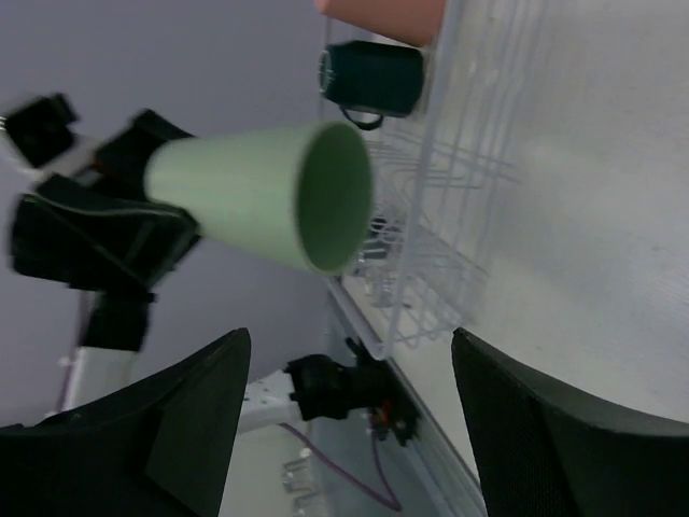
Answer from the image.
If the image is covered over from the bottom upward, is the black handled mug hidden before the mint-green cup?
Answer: No.
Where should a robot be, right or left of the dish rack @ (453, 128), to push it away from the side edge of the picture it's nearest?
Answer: Right.
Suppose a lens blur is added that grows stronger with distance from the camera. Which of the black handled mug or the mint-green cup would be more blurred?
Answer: The black handled mug.
